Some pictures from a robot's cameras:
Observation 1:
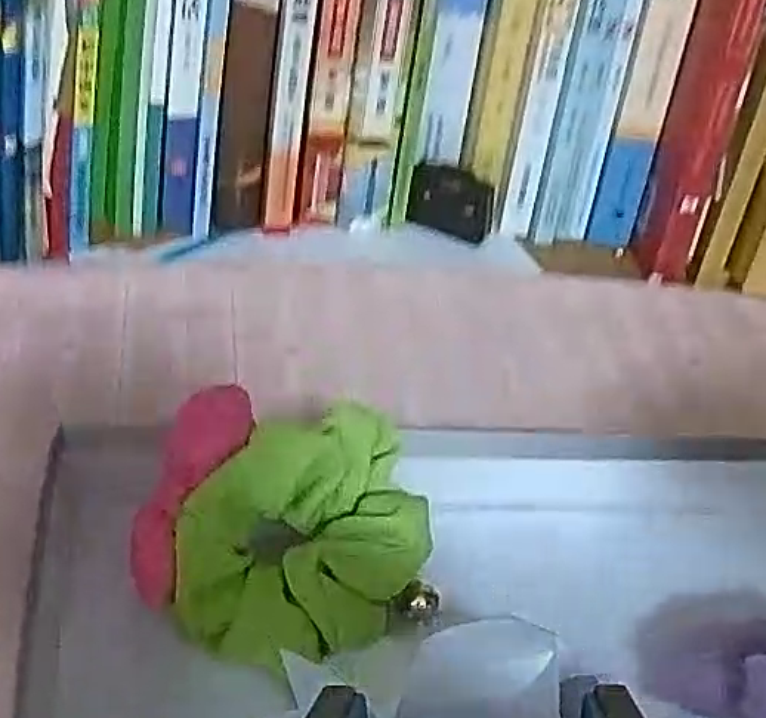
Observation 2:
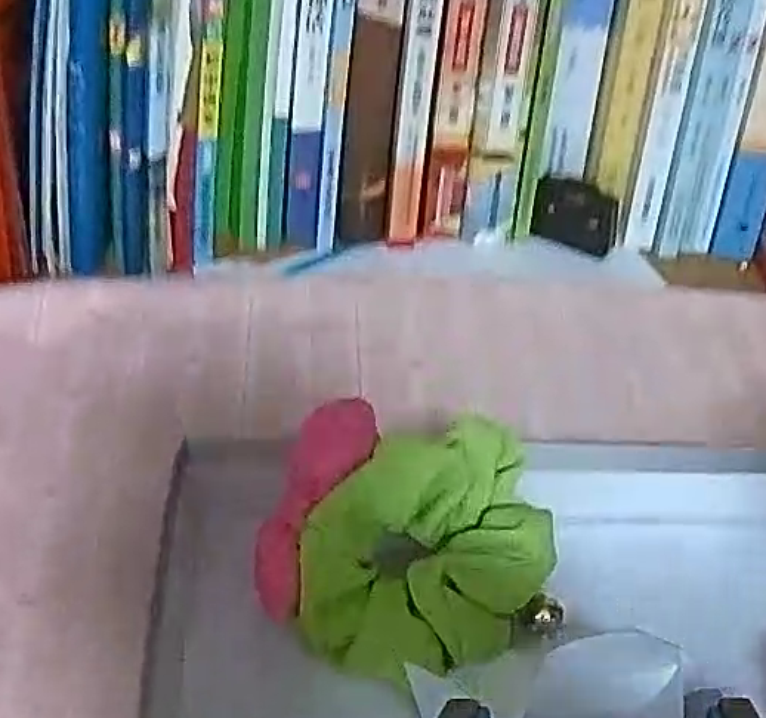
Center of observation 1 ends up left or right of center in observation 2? Right
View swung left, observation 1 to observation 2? Yes
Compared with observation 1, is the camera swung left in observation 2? Yes
